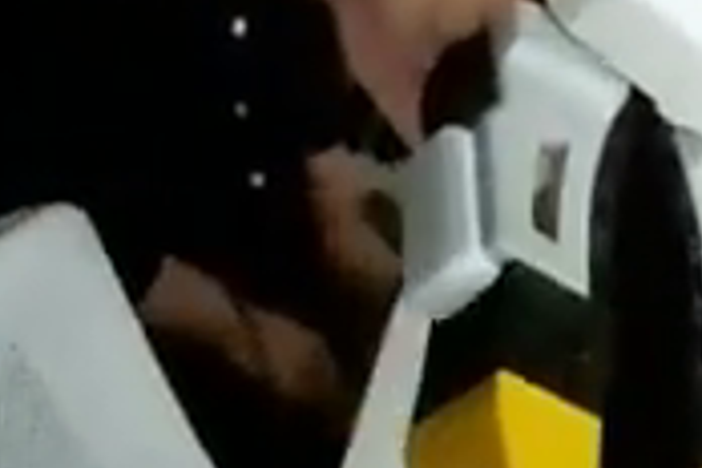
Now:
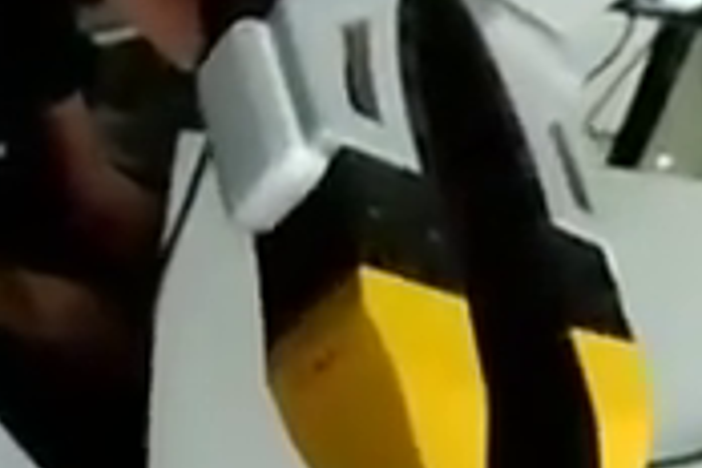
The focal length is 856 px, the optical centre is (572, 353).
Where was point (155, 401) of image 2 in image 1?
[355, 448]
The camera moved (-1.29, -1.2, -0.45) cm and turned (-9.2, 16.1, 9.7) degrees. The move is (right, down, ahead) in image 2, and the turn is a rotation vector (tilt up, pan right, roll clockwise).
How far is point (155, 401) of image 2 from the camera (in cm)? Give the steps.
Match in image 1: (355, 448)
Lens distortion: too large to triangulate
Depth by eye ≈ 36.9 cm
